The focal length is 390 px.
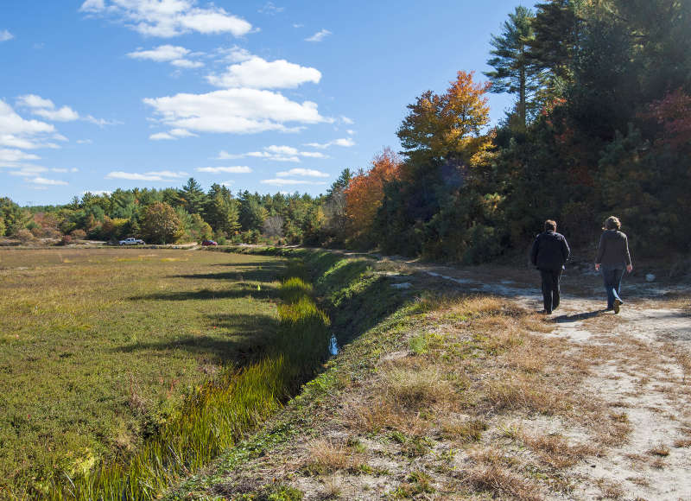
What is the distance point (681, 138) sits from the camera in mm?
14133

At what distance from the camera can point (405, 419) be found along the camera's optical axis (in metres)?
4.66

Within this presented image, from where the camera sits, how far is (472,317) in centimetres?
912

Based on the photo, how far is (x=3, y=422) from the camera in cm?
619

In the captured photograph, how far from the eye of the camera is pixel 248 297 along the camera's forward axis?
19547 millimetres

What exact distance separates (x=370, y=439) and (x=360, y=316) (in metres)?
9.93

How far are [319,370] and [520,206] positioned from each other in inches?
663

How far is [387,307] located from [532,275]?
7831 mm

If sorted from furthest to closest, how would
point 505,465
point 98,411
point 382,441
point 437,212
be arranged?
point 437,212 > point 98,411 > point 382,441 > point 505,465

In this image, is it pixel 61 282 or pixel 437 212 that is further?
pixel 437 212

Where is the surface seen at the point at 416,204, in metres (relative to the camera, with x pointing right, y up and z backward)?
(6.31, 4.09, -34.34)

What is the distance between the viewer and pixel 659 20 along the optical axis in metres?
16.4

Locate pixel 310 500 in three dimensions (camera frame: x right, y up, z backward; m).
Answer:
(-0.31, -2.21, -3.43)

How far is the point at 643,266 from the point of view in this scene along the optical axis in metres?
14.4

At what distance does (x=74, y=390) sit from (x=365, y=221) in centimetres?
4396

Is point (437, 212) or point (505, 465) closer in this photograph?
point (505, 465)

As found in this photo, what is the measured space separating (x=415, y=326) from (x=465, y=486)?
228 inches

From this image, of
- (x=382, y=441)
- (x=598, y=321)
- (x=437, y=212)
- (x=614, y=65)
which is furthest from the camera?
(x=437, y=212)

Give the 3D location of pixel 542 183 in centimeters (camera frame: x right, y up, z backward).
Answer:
(1061, 360, -2086)

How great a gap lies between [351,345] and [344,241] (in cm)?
4702

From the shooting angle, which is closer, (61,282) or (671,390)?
(671,390)

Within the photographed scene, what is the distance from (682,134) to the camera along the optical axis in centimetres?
1412

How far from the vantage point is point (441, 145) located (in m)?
32.9
